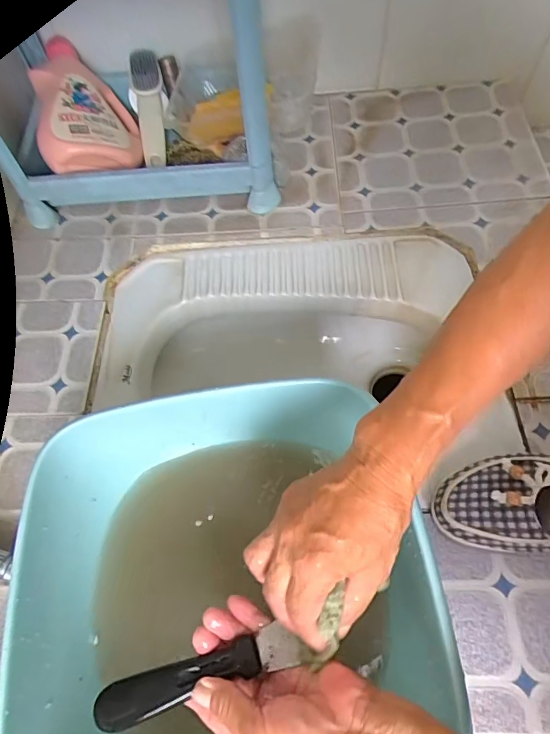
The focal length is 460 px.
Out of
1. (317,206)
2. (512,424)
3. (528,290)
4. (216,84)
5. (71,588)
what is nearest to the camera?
(528,290)

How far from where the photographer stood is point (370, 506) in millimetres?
290

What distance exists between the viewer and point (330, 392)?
0.417 m

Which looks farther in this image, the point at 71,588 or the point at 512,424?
the point at 512,424

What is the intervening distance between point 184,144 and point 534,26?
59.9 cm

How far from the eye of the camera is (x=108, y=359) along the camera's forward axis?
59.6cm

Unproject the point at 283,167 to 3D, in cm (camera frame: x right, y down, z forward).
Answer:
(1.2, -29.3, 67.9)

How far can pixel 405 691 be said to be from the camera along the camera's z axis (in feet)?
1.136

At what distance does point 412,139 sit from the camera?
0.736m

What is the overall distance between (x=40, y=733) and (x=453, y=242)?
2.214 ft

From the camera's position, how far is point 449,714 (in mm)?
305

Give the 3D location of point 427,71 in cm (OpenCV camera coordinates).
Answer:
(26.3, -50.8, 79.6)

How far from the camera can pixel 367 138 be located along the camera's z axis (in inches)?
29.35

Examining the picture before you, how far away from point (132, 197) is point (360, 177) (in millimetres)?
342

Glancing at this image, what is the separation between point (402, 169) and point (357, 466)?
0.555 meters

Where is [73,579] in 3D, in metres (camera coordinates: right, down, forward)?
(-0.185, 0.195, 0.425)

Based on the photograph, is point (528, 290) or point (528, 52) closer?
point (528, 290)

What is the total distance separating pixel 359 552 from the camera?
0.283 m

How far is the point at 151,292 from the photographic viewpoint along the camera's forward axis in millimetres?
649

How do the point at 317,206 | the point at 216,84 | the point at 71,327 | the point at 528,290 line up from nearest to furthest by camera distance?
the point at 528,290, the point at 71,327, the point at 317,206, the point at 216,84

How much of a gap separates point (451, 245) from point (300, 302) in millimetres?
222

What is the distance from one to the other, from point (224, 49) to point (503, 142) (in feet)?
1.487
